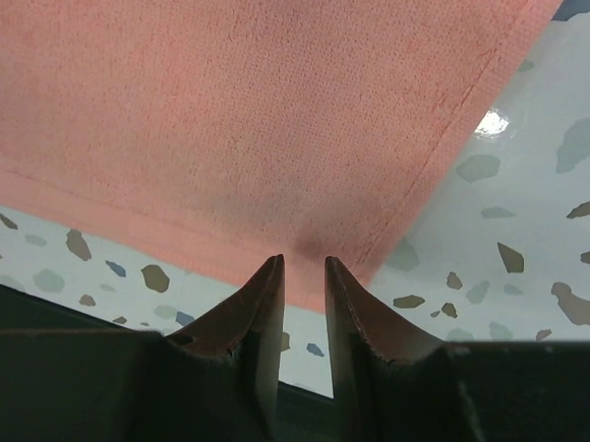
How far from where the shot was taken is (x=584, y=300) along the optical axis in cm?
16.3

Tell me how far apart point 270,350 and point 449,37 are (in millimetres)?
103

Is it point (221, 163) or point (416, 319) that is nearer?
point (221, 163)

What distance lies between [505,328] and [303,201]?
112 mm

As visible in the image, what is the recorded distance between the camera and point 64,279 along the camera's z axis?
0.216 m

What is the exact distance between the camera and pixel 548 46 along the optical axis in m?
0.113

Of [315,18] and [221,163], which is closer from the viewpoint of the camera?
[315,18]

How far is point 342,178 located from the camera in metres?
0.145

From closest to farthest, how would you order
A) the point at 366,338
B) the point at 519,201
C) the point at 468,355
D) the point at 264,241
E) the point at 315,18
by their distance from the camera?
the point at 468,355 → the point at 366,338 → the point at 315,18 → the point at 519,201 → the point at 264,241

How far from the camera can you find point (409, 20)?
11.3 centimetres

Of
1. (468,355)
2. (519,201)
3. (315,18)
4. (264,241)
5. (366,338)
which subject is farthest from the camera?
(264,241)

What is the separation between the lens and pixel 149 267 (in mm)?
198

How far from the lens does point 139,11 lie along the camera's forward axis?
0.410 ft

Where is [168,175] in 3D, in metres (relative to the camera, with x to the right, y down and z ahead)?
(-0.049, -0.018, 0.157)

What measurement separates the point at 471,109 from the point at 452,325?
106 millimetres

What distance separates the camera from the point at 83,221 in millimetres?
183

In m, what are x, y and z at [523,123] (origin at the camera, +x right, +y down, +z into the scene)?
(0.074, -0.032, 0.127)

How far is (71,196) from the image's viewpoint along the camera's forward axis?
0.173 m

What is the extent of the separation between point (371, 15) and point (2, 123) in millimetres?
145

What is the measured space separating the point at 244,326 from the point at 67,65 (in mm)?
117

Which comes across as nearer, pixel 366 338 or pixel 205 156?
pixel 366 338

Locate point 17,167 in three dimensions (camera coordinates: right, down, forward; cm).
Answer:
(-11.6, -2.3, 16.9)

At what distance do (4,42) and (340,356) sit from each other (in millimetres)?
152
